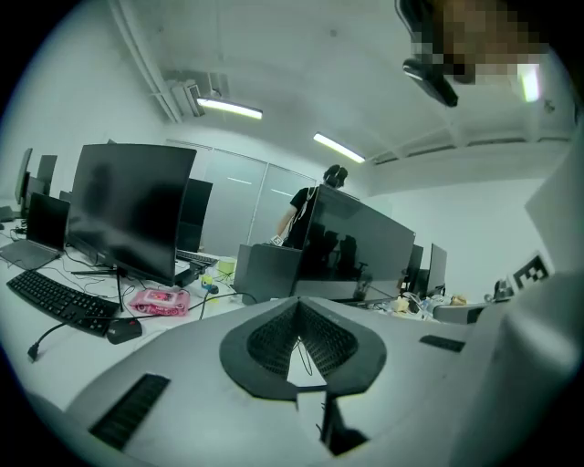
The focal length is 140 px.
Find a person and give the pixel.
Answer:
(306, 205)

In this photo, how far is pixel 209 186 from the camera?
0.603 m

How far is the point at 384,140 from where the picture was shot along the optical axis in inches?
99.20

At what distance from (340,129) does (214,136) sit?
284.2 cm

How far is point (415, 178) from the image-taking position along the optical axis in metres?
2.465

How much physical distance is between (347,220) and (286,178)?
284.3 centimetres

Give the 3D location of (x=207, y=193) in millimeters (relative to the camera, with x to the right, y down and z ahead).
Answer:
(-435, -189, 605)

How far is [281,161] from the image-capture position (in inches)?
114.34

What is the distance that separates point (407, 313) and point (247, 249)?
0.955 m

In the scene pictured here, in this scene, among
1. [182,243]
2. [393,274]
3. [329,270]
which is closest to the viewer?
[329,270]

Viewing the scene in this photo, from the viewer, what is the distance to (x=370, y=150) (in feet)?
10.085

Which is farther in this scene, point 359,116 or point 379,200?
point 379,200

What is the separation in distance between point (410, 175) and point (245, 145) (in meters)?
3.877

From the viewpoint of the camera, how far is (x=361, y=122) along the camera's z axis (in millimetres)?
2303

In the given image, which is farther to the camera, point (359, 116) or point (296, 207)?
point (359, 116)

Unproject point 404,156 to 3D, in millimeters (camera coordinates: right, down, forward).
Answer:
(2896, -1996, 2788)

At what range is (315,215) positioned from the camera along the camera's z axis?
0.359 meters

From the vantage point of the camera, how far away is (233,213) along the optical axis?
2653 millimetres
